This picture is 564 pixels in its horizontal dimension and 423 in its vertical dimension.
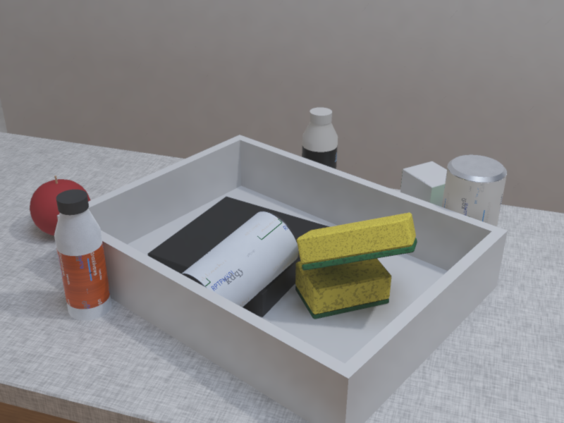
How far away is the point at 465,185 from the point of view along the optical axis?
766 millimetres

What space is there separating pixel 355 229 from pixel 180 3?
804 millimetres

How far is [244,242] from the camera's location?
70.6 centimetres

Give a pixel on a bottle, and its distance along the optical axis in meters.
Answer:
(81, 257), 0.693 meters

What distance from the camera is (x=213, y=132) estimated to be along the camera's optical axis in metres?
1.43

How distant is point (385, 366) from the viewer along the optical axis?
60.6 cm

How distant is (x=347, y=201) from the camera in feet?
2.86

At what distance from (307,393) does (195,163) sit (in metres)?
0.40

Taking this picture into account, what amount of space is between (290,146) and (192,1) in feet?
1.11

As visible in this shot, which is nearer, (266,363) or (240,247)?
(266,363)

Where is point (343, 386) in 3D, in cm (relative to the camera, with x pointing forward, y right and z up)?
(56.0, 5.0, -14.2)

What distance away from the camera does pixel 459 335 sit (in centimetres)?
71.4

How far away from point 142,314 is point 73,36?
2.874ft

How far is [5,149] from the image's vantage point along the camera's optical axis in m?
1.11

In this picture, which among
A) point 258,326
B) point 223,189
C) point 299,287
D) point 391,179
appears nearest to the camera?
point 258,326

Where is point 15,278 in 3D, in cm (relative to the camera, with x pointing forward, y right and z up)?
(79.8, -30.9, -7.7)

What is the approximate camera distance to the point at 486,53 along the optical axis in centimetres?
118.8

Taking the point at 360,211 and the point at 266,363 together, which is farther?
the point at 360,211
